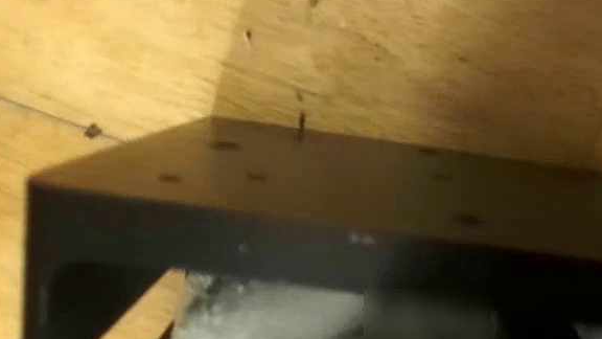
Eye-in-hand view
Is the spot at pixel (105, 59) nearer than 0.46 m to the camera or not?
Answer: Yep.
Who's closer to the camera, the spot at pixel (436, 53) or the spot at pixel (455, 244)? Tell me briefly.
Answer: The nearer one is the spot at pixel (455, 244).
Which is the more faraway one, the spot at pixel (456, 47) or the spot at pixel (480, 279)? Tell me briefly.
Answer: The spot at pixel (456, 47), I'd say.
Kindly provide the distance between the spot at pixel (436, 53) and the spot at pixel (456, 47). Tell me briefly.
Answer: That's roughly 0.006 m.
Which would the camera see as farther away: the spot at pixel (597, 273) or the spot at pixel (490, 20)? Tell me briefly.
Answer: the spot at pixel (490, 20)
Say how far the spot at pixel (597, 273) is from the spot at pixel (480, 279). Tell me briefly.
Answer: I get 0.017 m.
